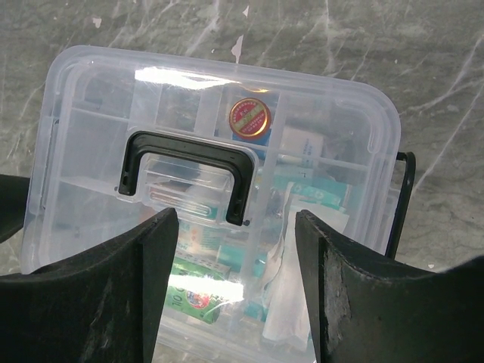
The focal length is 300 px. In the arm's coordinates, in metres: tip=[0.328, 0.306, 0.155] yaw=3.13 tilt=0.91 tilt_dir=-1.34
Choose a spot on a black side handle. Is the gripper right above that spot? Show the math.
Black side handle: at (232, 160)
Spot straight below the gripper: (248, 210)
Gap right in the image ≈ -0.009 m
Gap up in the image ≈ 0.027 m
Image right, in the arm's axes = (cos(yaw), sin(yaw)) = (cos(3.13), sin(3.13)) = (-1.000, 0.012)
Image up, in the arm's axes = (-sin(yaw), cos(yaw)) = (-0.012, -1.000)
Move = gap right × image right + gap up × image up = -0.009 × (-1.000, 0.012) + 0.027 × (-0.012, -1.000) = (0.009, -0.027) m
Goal = tip + move = (0.328, 0.306) + (0.009, -0.027) = (0.337, 0.279) m
Distance to move = √(0.009² + (-0.027)²) = 0.028 m
Lined up (within 0.02 m)? 0.028 ≥ 0.02, so no
